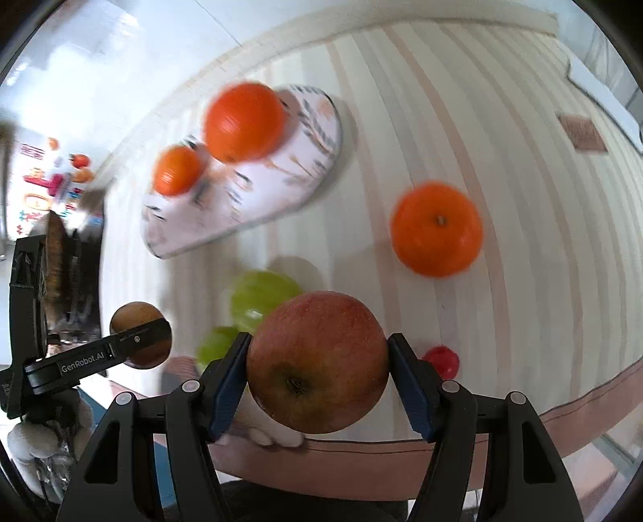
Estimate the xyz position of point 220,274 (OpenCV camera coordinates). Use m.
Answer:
(-0.101, 0.001, 0.242)

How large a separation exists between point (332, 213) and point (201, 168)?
0.178 m

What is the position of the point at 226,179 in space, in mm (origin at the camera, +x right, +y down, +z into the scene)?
(-102, -102, 246)

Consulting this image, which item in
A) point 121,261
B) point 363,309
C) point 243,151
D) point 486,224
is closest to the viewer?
point 363,309

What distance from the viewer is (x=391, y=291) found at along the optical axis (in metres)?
0.181

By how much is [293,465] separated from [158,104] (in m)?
0.565

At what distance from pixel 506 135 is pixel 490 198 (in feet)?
0.247

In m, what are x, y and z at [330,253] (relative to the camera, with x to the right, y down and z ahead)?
(0.009, -0.016, 0.201)

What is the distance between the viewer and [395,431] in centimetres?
16.4

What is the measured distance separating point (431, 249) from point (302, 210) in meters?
0.122

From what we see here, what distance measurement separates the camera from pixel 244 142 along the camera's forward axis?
184 mm

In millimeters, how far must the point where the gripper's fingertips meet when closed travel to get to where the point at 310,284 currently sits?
81

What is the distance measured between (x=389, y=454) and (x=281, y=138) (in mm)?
312

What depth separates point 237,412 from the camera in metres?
0.219

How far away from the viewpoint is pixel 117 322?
0.517 feet

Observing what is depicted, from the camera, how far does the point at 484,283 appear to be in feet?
0.508

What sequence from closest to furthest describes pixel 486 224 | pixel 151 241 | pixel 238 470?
pixel 486 224 < pixel 238 470 < pixel 151 241

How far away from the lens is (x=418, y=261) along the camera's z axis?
14.5 centimetres

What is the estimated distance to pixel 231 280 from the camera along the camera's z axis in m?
0.235

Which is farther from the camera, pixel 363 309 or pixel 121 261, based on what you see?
pixel 121 261

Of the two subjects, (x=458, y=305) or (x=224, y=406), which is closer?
(x=224, y=406)

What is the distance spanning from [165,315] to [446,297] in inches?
12.32

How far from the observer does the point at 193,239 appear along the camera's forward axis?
24.2 cm

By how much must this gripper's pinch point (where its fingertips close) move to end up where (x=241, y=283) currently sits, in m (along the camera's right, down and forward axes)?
(-0.059, -0.029, 0.048)

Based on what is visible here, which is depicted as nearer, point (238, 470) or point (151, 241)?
point (238, 470)

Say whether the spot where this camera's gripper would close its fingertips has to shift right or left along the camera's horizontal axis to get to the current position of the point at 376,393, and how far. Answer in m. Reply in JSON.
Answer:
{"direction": "right", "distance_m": 0.022}

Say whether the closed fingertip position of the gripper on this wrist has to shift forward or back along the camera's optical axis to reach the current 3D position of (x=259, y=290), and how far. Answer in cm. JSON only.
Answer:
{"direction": "forward", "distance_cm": 4.1}
